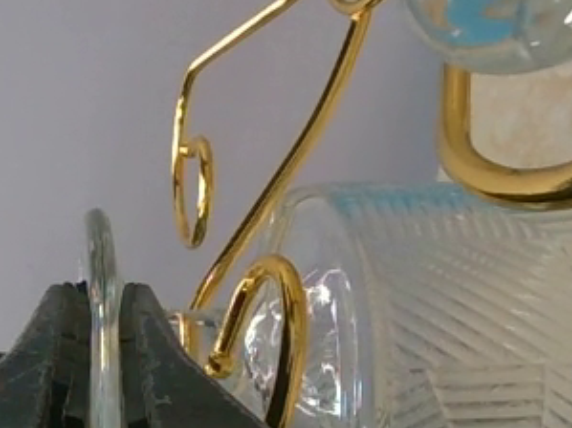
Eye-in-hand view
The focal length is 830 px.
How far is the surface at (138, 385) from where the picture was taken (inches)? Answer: 3.8in or so.
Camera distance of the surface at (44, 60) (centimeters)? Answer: Roughly 67.7cm from the viewpoint.
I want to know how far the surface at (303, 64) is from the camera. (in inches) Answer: The depth is 29.8in.
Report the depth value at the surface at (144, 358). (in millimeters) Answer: Depth: 104mm.
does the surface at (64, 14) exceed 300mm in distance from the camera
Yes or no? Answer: Yes.
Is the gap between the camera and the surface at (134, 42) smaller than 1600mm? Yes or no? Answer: Yes.
